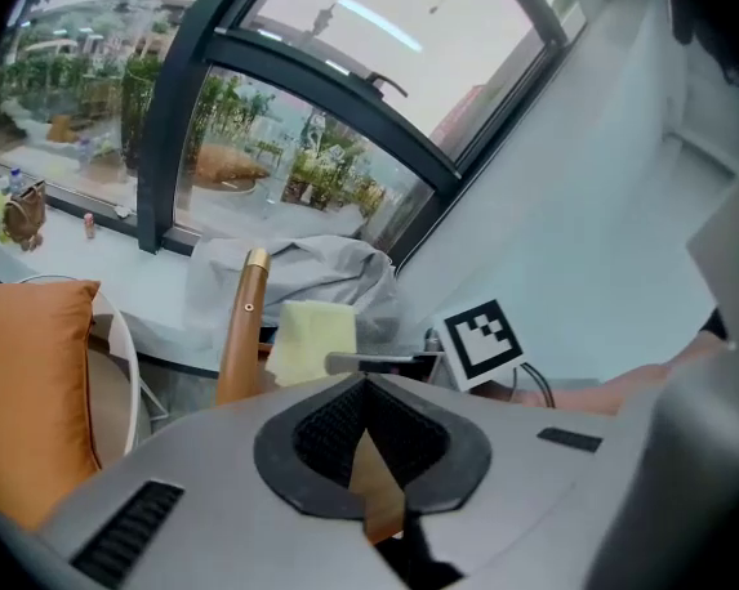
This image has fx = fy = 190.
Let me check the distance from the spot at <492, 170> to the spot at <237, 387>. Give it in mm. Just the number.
811
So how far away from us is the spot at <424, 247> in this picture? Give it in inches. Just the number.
28.1
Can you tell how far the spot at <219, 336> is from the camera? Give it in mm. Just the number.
433
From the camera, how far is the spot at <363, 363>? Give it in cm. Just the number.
18.6
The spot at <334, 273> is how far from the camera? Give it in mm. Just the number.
600
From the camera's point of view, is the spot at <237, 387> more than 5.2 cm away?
yes
